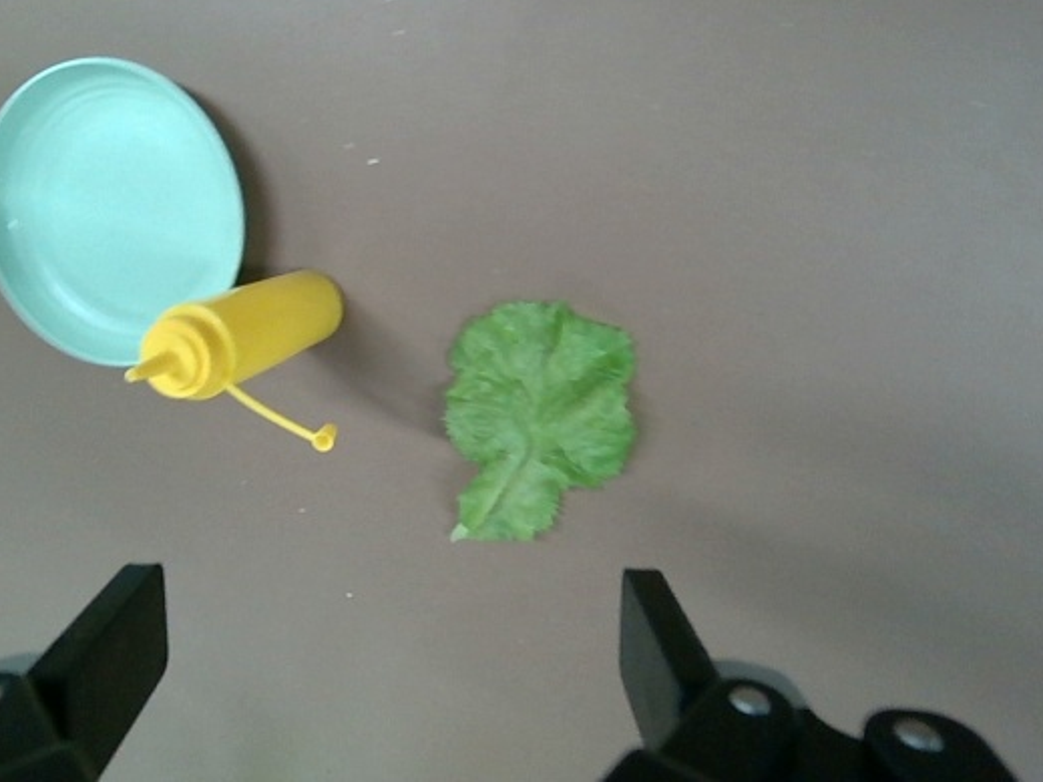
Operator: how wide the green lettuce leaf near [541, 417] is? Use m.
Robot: The green lettuce leaf near [541, 417] measures 0.112 metres across.
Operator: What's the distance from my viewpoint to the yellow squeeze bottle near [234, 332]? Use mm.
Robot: The distance from the camera to the yellow squeeze bottle near [234, 332] is 376 millimetres.
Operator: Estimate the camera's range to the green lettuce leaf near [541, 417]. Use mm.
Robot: From the lens, the green lettuce leaf near [541, 417] is about 468 millimetres away.
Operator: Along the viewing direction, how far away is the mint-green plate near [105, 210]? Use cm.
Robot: Relative to the camera, the mint-green plate near [105, 210] sits at a depth of 52.4 centimetres.
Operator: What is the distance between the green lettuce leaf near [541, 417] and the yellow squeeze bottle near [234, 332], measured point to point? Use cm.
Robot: The vector from the green lettuce leaf near [541, 417] to the yellow squeeze bottle near [234, 332] has a length of 19.2 centimetres.
